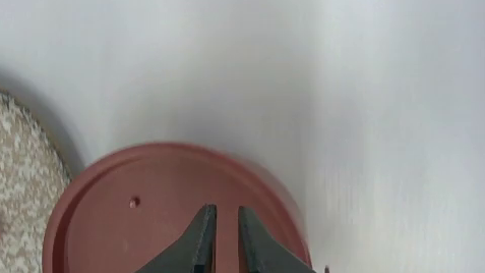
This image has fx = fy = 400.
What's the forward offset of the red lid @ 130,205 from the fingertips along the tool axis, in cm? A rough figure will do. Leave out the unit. 4
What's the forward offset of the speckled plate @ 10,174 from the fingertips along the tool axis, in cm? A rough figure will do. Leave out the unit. 13
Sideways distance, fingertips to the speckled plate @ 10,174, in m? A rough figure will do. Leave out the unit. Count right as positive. -0.18
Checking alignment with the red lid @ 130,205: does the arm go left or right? left
